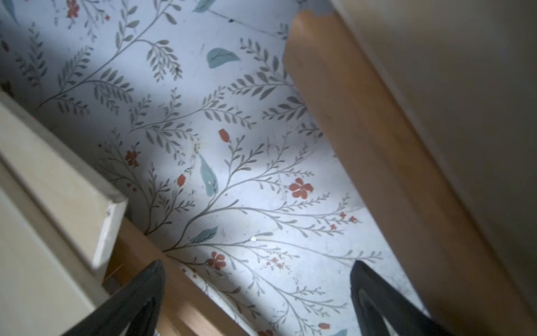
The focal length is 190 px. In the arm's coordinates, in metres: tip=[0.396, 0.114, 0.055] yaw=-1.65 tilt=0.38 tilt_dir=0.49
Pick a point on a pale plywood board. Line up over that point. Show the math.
Pale plywood board: at (81, 201)
Where the gripper would land: (275, 228)
Gap right in the picture ≈ -0.097 m
Gap up in the picture ≈ 0.031 m
Picture right, in the arm's axes = (cos(yaw), sin(yaw)) = (cos(-1.65), sin(-1.65)) = (-0.079, -0.997)
Picture up, in the arm's axes = (-sin(yaw), cos(yaw)) = (0.997, -0.079)
Move = gap right · picture right + gap up · picture up = -0.097 · (-0.079, -0.997) + 0.031 · (0.997, -0.079) = (0.039, 0.094) m
Goal = tip + move = (0.396, 0.114) + (0.039, 0.094) = (0.435, 0.208) m
Distance to move = √(0.039² + 0.094²) = 0.102 m
Lined up before the move (within 0.02 m)? 0.102 ≥ 0.02, so no
